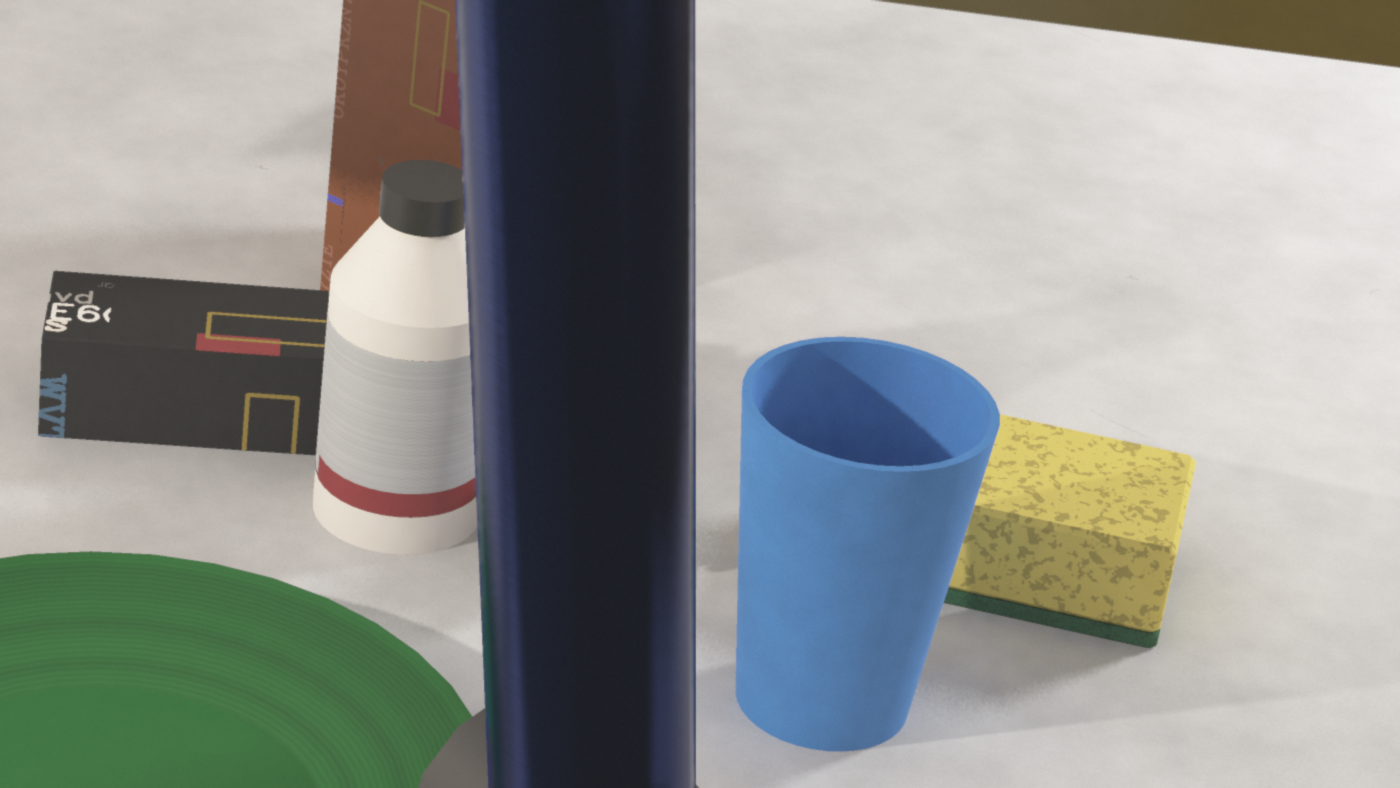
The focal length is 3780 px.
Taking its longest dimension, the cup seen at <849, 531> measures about 0.13 m.
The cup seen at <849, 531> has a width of 0.07 m.
